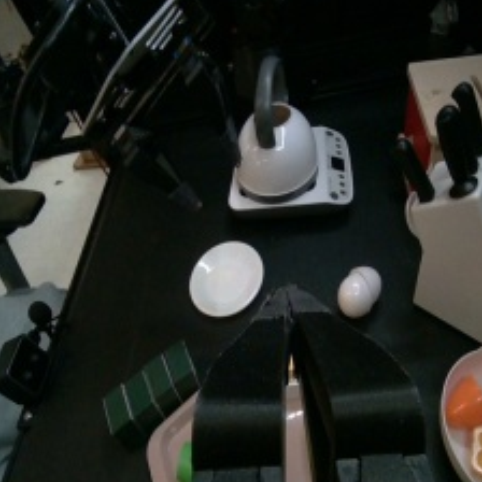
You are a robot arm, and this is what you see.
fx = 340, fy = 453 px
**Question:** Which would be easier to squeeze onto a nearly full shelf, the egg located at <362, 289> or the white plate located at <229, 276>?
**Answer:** the egg

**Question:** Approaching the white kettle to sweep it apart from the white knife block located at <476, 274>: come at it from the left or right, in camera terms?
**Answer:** right

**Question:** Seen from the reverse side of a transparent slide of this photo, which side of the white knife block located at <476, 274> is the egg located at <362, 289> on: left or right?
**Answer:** right

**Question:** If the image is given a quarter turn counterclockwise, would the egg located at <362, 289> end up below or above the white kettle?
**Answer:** above

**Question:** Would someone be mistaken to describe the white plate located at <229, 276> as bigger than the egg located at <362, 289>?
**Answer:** no

